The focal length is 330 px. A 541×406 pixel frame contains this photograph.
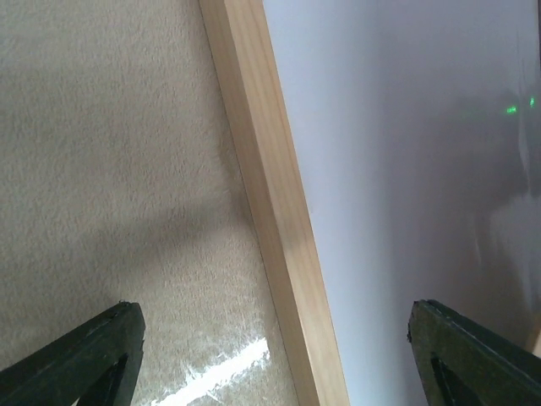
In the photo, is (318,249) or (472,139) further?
(472,139)

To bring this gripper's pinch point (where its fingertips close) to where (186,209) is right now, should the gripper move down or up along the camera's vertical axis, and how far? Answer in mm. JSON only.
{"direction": "up", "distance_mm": 32}

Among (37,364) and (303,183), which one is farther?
(303,183)

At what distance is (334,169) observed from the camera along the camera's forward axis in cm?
14.9

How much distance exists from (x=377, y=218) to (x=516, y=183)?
0.176m

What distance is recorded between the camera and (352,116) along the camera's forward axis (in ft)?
0.510

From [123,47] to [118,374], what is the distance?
9.1 cm

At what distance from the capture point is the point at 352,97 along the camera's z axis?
0.510 ft

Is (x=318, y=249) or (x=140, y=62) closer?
(x=140, y=62)

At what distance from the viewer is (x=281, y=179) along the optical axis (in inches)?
4.55

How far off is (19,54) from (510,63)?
0.315 metres

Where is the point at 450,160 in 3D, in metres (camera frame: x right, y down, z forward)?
(0.113, -0.028, 0.207)

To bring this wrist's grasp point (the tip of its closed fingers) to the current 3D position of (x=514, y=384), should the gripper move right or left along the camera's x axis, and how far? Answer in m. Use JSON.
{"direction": "right", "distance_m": 0.039}

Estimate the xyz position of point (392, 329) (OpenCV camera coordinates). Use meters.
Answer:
(0.064, 0.067, 0.174)

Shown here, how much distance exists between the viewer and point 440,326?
77mm

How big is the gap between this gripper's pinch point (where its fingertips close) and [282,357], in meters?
0.048

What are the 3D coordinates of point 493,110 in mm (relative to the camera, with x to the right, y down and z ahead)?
(163, -69, 241)

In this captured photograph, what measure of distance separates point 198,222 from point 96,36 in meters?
0.062

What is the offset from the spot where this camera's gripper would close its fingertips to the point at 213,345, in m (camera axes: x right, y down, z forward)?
(-0.022, 0.016, 0.021)

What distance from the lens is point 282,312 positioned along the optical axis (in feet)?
0.419

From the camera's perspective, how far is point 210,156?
115 mm

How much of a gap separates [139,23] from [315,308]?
0.113 metres

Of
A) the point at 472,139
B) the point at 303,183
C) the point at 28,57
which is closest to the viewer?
the point at 28,57

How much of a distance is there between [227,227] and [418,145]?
0.415 feet

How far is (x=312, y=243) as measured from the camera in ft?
0.404

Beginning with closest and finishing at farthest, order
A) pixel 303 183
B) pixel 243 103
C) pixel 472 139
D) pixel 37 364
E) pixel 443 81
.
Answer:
pixel 37 364 < pixel 243 103 < pixel 303 183 < pixel 443 81 < pixel 472 139

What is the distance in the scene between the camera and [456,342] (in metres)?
0.071
